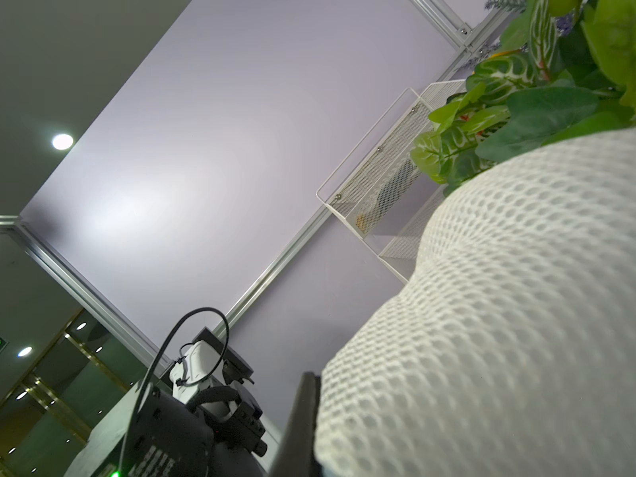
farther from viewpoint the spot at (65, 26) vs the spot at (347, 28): spot at (65, 26)
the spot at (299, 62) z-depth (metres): 0.63
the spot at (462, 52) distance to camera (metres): 0.61
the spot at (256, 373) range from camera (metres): 0.68
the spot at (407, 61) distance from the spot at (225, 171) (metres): 0.50
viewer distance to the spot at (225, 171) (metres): 0.64
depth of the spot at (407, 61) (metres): 0.63
